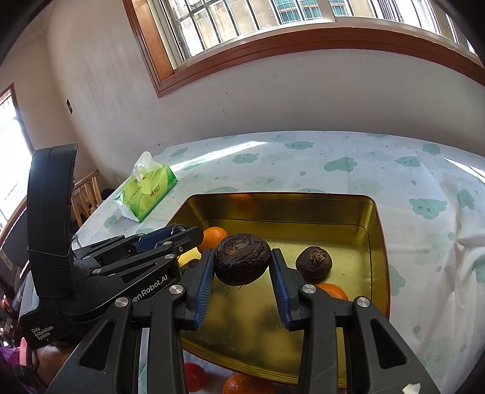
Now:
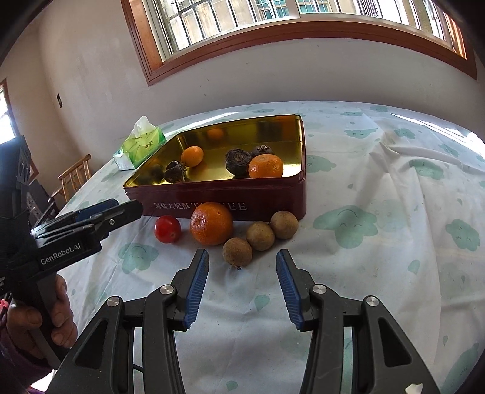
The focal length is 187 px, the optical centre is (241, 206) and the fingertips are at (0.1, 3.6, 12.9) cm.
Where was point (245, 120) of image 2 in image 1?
[288, 194]
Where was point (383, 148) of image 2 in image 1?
[455, 248]
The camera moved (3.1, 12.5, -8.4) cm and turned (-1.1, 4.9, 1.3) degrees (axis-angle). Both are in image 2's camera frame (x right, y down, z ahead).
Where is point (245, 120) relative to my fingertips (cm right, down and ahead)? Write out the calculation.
Match in image 1: (288, 194)
Lens distortion: too large to triangulate
Estimated depth ≈ 28.8 cm
Right of the camera ≈ 0.6 cm
Down from the camera ≈ -14.2 cm
Offset = (right, down, depth) - fingertips = (0.6, -14.2, 28.8) - (0.1, 3.6, 12.9) = (0.5, -17.8, 15.9) cm
Between the fingers? no
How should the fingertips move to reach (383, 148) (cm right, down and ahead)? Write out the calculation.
Match in image 1: (455, 248)
Lens distortion: too large to triangulate
Estimated depth ≈ 20.0 cm
Right of the camera ≈ 20.2 cm
Down from the camera ≈ -8.3 cm
Offset = (right, down, depth) - fingertips = (20.2, -8.3, 20.0) - (0.1, 3.6, 12.9) = (20.1, -11.9, 7.1) cm
Between the fingers? no
